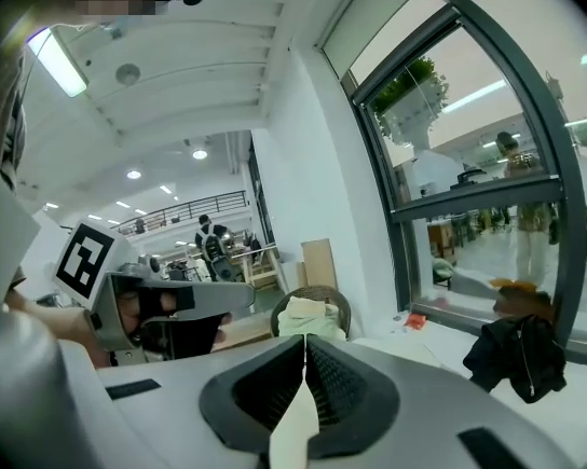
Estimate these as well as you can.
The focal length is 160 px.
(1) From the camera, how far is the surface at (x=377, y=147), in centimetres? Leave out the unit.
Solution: 89.5
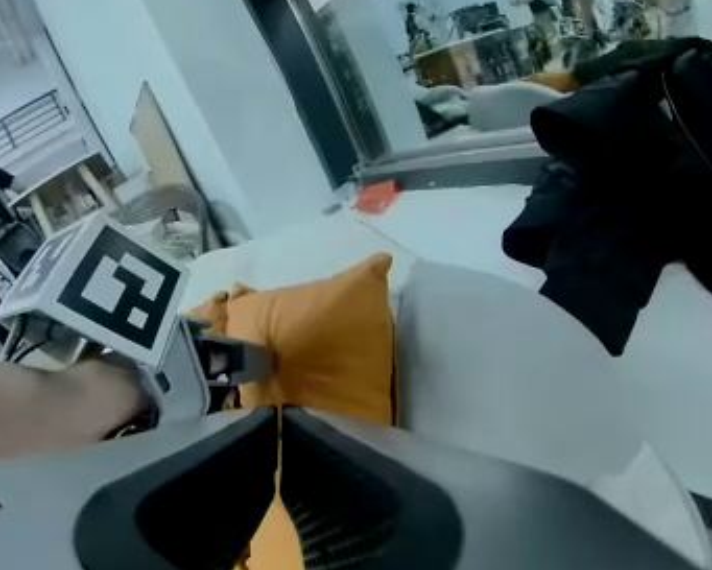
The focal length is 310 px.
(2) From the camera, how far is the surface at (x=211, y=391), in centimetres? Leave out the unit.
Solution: 19.7
